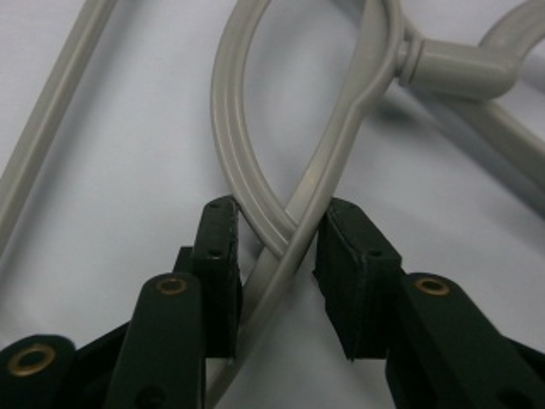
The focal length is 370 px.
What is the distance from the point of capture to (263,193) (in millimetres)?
89

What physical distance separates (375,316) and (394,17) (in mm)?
70

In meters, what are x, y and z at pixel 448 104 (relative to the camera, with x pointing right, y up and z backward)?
(0.055, 0.031, -0.120)

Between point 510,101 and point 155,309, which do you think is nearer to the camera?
point 155,309

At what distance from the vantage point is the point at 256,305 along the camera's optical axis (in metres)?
0.087

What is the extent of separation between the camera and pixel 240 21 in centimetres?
9.5

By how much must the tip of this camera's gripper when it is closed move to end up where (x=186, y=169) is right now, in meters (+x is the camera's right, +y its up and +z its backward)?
(-0.029, 0.018, -0.009)

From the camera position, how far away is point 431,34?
0.131 meters

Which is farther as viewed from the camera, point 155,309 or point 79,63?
point 79,63

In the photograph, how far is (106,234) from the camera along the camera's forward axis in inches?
4.61

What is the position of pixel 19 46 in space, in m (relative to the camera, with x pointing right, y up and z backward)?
(-0.099, 0.062, -0.137)

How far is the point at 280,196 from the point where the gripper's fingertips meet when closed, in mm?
9

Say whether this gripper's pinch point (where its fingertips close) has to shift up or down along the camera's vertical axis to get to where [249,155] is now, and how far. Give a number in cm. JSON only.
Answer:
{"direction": "up", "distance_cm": 1.8}

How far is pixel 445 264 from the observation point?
11.2 centimetres

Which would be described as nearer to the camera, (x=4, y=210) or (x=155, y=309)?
(x=155, y=309)

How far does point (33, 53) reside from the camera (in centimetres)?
13.6

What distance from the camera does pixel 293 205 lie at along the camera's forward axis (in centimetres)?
8.9

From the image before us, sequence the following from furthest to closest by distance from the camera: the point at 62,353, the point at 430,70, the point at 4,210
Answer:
the point at 4,210 > the point at 430,70 > the point at 62,353

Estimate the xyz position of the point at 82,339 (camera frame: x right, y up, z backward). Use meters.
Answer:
(-0.058, -0.041, -0.109)

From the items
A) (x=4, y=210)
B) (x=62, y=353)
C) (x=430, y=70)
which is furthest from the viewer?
(x=4, y=210)

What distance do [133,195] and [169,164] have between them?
0.016m

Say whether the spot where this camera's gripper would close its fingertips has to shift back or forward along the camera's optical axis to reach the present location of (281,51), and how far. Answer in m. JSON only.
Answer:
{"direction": "forward", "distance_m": 0.019}

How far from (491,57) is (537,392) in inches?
3.38

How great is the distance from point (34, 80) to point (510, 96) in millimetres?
167

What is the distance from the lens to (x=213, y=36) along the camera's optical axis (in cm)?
13.4

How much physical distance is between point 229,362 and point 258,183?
1.65 inches

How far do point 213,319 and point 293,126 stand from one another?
7.3 centimetres
